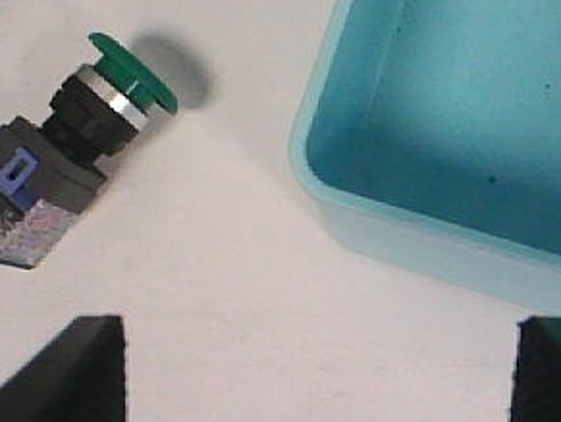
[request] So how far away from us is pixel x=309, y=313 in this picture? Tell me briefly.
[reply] The camera is separated from pixel x=309, y=313 by 12.6 in.
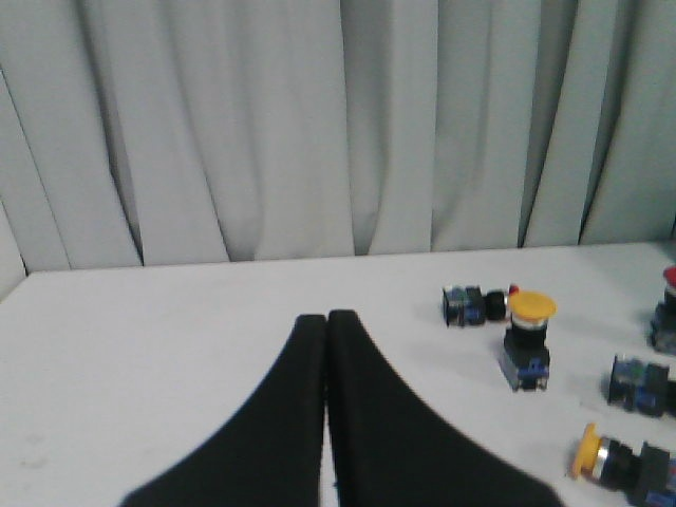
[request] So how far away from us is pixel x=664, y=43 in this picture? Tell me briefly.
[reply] The camera is separated from pixel x=664, y=43 by 20.9 in.
